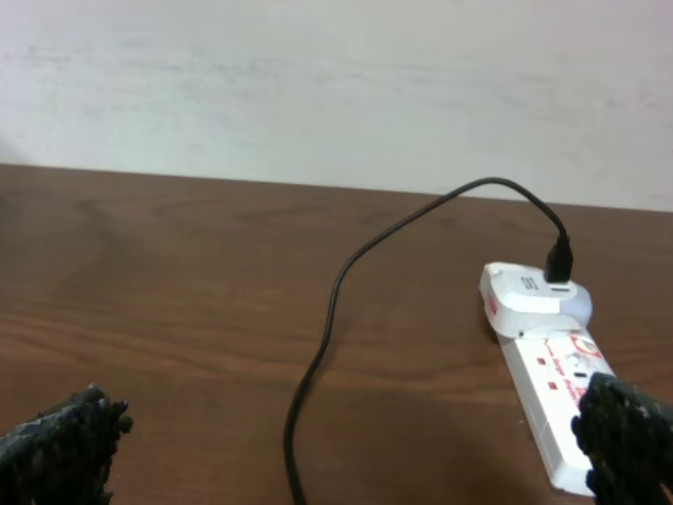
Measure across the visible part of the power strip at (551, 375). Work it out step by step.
Actual size ~ 6.6 cm
Edges: (516, 389), (603, 355)
Size in the image = sqrt((603 - 516)**2 + (389 - 355)**2) = 93 px
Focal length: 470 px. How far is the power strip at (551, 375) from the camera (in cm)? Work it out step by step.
Distance from the camera = focal length * actual size / size in the image = 470 * 6.6 / 93 = 33.4 cm
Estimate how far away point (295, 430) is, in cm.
28.8
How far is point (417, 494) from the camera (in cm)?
25.6
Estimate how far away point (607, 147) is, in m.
0.566
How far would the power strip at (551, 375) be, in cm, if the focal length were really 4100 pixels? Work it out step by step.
Distance from the camera = focal length * actual size / size in the image = 4100 * 6.6 / 93 = 291.0 cm
